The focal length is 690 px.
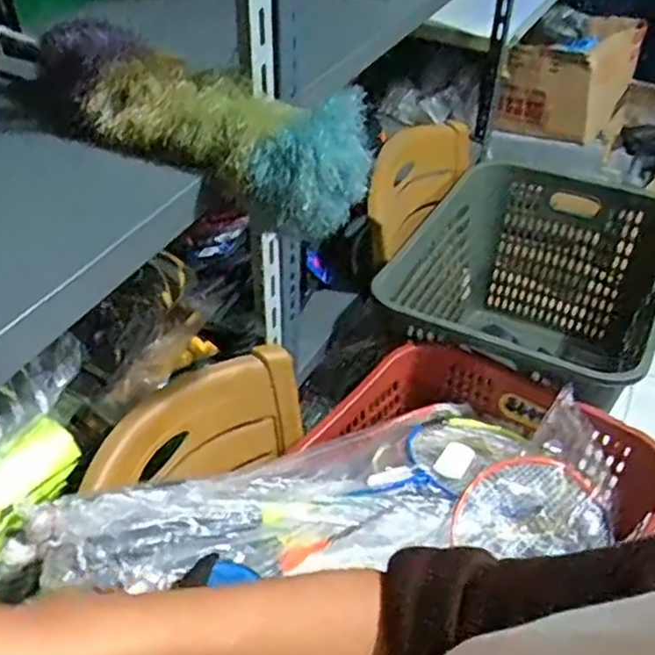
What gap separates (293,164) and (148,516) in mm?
340

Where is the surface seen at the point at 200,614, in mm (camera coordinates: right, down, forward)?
(-59, 134, 323)

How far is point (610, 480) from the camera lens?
0.97 metres

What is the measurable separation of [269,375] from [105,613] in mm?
605

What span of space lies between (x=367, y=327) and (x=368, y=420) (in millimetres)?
356

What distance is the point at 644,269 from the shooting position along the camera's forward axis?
146.3 centimetres

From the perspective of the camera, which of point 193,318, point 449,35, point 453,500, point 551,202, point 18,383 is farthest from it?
point 449,35

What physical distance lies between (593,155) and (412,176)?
35.48 inches

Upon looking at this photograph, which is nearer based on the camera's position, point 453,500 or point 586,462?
point 453,500

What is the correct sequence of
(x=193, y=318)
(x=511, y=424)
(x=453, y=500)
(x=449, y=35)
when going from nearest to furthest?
(x=453, y=500), (x=193, y=318), (x=511, y=424), (x=449, y=35)

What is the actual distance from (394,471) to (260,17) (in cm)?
53.7

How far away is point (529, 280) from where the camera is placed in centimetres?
162.5

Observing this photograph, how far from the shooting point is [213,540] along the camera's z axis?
657 mm

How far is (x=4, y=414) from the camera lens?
673 millimetres

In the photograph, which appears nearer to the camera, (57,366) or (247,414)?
(57,366)

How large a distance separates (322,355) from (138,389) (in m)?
0.63

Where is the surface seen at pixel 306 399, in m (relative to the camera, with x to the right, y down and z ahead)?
(-0.045, 0.159, 1.514)

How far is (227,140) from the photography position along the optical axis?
61.0 cm

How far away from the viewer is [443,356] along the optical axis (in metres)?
1.08

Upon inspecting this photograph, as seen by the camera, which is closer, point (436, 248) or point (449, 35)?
point (436, 248)

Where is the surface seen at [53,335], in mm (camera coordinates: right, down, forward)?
(-286, 9, 731)

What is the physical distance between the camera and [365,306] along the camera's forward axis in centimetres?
131.4

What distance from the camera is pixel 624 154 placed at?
7.292 ft
